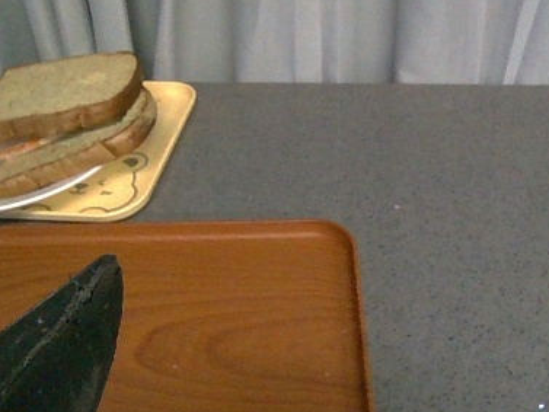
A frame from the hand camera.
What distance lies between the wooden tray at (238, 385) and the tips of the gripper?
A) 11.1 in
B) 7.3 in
A
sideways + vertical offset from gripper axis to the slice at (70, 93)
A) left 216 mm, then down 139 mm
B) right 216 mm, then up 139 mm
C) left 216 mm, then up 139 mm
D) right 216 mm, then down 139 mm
A
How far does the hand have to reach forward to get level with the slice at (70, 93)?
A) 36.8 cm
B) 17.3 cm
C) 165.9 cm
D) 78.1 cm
A
